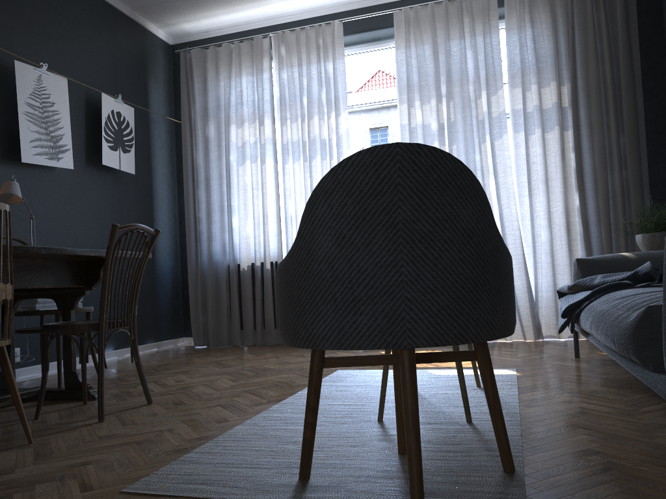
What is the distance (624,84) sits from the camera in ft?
14.0

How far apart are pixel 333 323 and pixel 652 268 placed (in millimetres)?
1902

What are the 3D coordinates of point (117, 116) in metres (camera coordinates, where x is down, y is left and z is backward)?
(-1.14, 1.73, -4.63)

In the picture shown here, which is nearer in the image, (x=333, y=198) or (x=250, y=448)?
(x=333, y=198)

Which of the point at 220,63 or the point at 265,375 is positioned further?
the point at 220,63

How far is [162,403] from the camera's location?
8.78 ft

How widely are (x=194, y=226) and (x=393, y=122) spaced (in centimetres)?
205

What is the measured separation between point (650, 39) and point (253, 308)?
3.88 meters

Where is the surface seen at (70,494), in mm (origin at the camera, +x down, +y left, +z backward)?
(612, 681, -1497)

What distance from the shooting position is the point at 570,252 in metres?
4.37

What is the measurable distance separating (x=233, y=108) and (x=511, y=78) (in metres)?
2.44

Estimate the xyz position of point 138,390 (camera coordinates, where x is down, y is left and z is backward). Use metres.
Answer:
(0.70, 1.04, -3.08)

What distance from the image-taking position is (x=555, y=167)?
174 inches

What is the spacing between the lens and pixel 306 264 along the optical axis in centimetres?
139

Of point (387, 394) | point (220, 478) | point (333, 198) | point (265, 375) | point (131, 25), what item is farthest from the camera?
point (131, 25)

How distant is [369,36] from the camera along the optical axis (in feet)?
17.0

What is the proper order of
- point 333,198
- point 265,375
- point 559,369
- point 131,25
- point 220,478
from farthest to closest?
1. point 131,25
2. point 265,375
3. point 559,369
4. point 220,478
5. point 333,198

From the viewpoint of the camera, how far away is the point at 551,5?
4.46 m

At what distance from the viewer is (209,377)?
11.1 ft

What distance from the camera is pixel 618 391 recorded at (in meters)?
2.40

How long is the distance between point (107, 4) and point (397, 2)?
2.44 meters

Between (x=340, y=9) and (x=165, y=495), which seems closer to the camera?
(x=165, y=495)

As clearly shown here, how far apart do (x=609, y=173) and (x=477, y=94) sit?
117 centimetres
